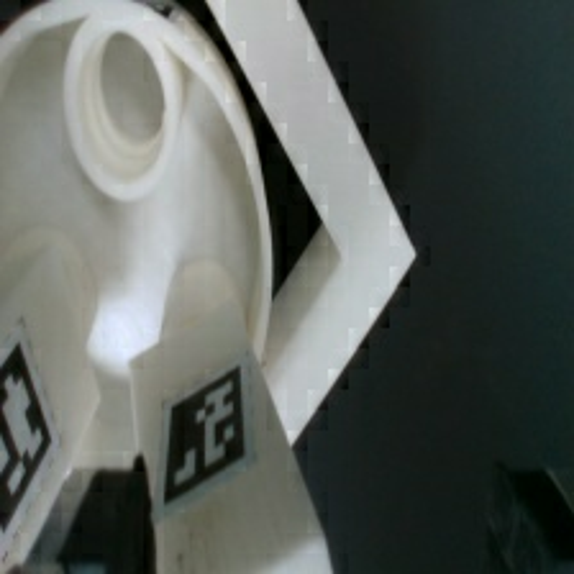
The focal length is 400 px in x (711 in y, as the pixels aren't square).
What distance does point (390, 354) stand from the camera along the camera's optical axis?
19.1 centimetres

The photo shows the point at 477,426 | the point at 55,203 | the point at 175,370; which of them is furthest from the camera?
the point at 477,426

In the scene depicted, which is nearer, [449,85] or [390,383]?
[449,85]

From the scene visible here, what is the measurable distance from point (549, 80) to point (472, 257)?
51mm

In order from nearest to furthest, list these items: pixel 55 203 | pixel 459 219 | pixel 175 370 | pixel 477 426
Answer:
pixel 175 370
pixel 55 203
pixel 459 219
pixel 477 426

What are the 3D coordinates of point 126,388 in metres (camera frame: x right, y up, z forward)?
(-0.069, -0.025, 0.170)

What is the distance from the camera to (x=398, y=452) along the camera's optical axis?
203 mm

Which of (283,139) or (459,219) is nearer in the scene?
(283,139)

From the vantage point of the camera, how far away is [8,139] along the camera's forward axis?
13.9cm

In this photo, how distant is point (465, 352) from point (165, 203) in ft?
0.467

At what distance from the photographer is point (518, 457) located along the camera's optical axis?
213 millimetres

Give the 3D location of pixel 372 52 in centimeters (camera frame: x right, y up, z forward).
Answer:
(3.2, 5.1, 16.0)

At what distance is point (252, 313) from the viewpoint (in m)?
0.158

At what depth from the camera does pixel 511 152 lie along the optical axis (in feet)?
0.578

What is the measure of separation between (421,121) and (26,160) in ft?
0.492

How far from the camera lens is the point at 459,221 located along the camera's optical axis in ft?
0.592

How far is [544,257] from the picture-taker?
0.189 metres

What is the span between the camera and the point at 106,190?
144 mm

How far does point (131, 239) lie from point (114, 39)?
0.042 metres

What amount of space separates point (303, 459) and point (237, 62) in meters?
0.108

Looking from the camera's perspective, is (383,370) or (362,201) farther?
(383,370)

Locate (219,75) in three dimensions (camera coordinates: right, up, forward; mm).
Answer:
(-23, 37, 129)
